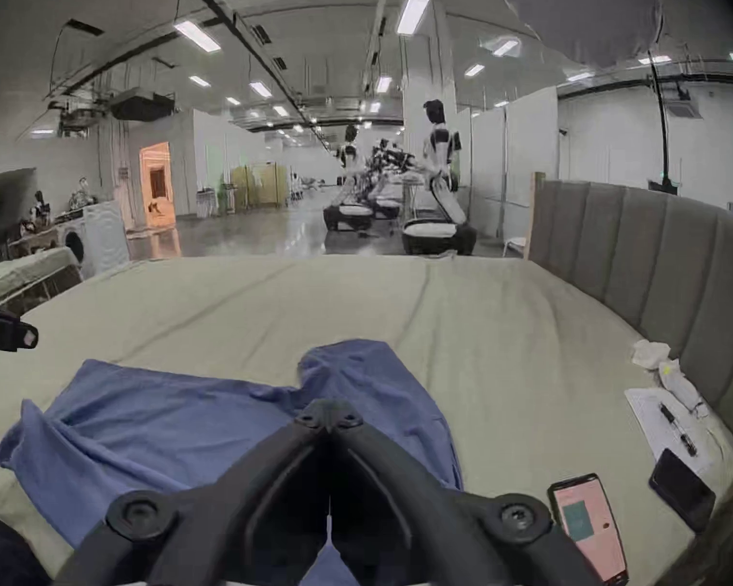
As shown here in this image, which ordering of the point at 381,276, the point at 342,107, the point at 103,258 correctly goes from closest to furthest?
1. the point at 381,276
2. the point at 103,258
3. the point at 342,107

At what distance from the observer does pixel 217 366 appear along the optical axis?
40.5 centimetres

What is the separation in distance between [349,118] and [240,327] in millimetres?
8458

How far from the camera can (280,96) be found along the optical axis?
20.808 ft

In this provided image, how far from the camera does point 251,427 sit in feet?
0.981

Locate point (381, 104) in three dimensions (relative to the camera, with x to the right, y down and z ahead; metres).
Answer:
(0.597, -5.514, 6.841)

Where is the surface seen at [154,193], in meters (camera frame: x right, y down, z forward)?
(-5.826, -2.803, 5.720)

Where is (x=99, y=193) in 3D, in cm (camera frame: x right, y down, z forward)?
(-694.7, -264.0, 448.8)

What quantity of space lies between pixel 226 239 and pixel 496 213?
3.906 metres

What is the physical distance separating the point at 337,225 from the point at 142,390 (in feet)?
11.826

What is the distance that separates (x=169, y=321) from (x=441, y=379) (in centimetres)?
59.2

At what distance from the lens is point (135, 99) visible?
347.6 centimetres

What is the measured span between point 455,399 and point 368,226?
3581 millimetres

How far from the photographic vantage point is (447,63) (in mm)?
4369

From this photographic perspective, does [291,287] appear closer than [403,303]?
No

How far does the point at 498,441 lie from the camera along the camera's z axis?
0.294m

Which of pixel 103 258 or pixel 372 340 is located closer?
pixel 372 340

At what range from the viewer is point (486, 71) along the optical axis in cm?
615.0

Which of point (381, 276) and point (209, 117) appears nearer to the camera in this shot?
point (381, 276)

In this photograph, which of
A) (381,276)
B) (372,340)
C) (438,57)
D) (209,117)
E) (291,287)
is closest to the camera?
(372,340)

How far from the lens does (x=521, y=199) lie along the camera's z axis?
8.554 feet

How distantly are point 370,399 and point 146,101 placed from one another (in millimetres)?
7575

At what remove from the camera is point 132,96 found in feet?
10.998
